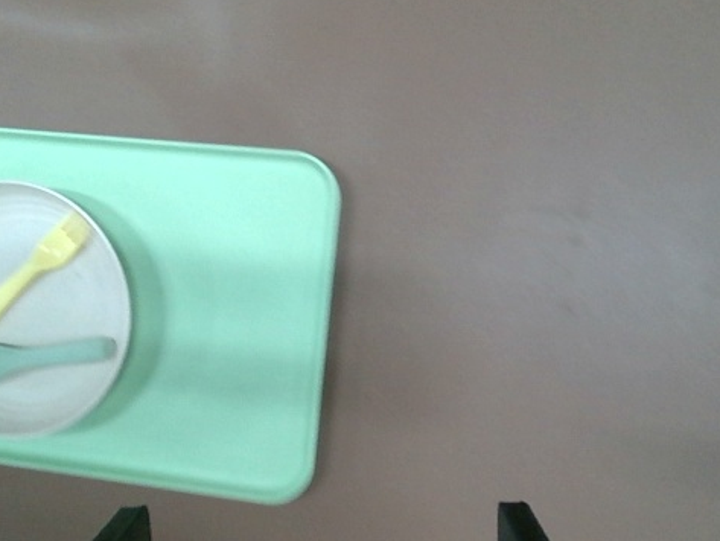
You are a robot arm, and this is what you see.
Operator: What distance is the spot at <191, 86> from the camera at, in meters?
Robot: 0.458
Operator: What distance is the spot at <329, 98> from the camera at, in meters?
Robot: 0.446
Operator: What distance is the spot at <594, 486> from the camera at, in meters?
Robot: 0.423
Operator: What distance is the spot at <267, 250> from the camera at, in meters?
Robot: 0.449
Operator: What distance is the spot at <490, 523> from the camera at, in meters?
Robot: 0.431
Operator: What distance is the spot at <437, 328> from the camera at, in meters?
Robot: 0.436
Operator: Along the viewing direction, how far away is the spot at <518, 428>, in meters?
Robot: 0.429
